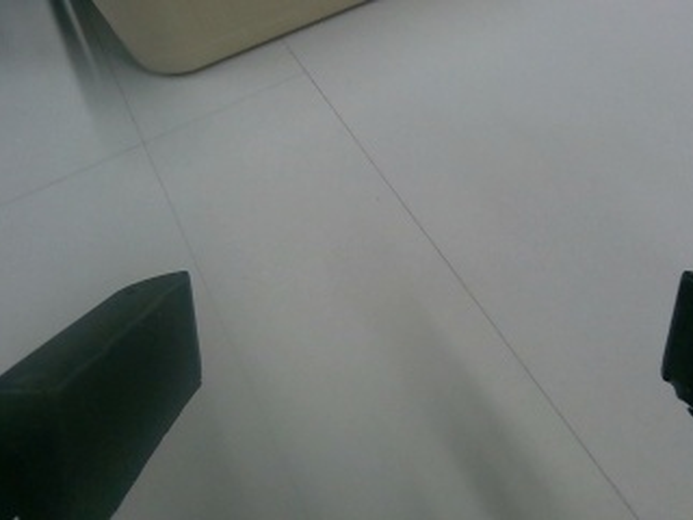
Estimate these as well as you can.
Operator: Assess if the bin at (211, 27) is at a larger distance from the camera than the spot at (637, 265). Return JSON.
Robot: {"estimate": true}
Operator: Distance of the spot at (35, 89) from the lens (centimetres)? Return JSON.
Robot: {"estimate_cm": 27.5}
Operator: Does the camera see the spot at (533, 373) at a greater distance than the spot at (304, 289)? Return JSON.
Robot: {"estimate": false}
